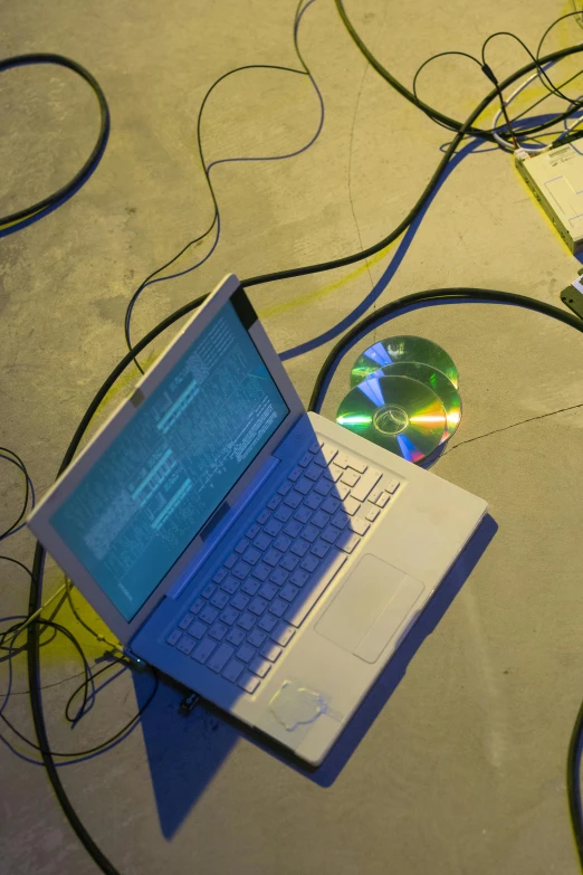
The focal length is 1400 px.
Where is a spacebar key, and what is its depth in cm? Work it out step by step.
Pixel: (316, 590)
Endpoints: (290, 623), (342, 553)
Apparent size = √((342 − 290)² + (623 − 553)²) = 87 px
Actual size ≈ 8.3 cm
Distance = focal length × actual size / apparent size = 1400 × 8.3 / 87 = 133.6 cm
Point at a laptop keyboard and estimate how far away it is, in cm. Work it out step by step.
Pixel: (283, 564)
Endpoints: (207, 665), (361, 462)
Apparent size = √((361 − 207)² + (665 − 462)²) = 255 px
Actual size ≈ 24.8 cm
Distance = focal length × actual size / apparent size = 1400 × 24.8 / 255 = 136.2 cm
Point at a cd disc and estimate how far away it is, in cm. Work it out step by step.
Pixel: (395, 416)
Endpoints: (344, 398), (445, 431)
Apparent size = √((445 − 344)² + (431 − 398)²) = 106 px
Actual size ≈ 11.1 cm
Distance = focal length × actual size / apparent size = 1400 × 11.1 / 106 = 146.6 cm
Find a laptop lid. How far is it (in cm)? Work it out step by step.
Pixel: (169, 463)
Endpoints: (85, 593), (259, 322)
Apparent size = √((259 − 85)² + (593 − 322)²) = 322 px
Actual size ≈ 28.8 cm
Distance = focal length × actual size / apparent size = 1400 × 28.8 / 322 = 125.2 cm
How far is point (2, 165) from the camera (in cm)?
169.8
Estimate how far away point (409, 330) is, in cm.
150.9
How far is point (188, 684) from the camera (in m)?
1.316
